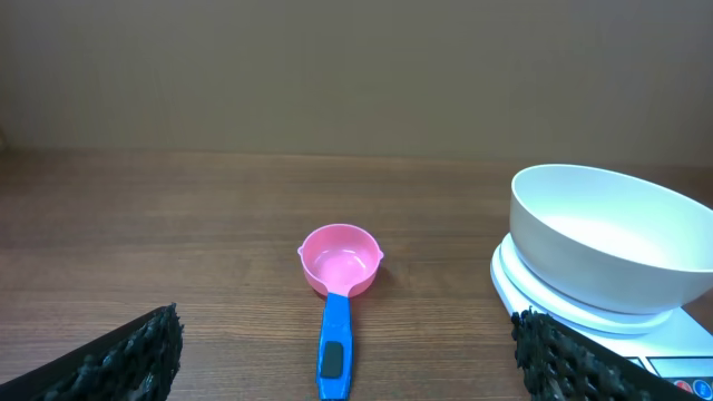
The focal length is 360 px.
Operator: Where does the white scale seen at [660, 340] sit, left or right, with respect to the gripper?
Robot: Right
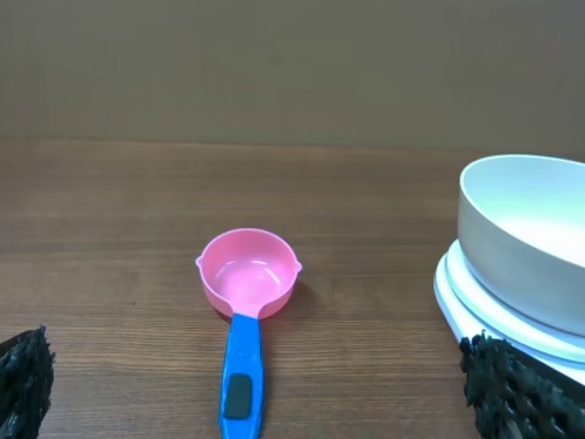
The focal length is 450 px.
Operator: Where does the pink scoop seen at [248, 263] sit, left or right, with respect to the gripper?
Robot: Left
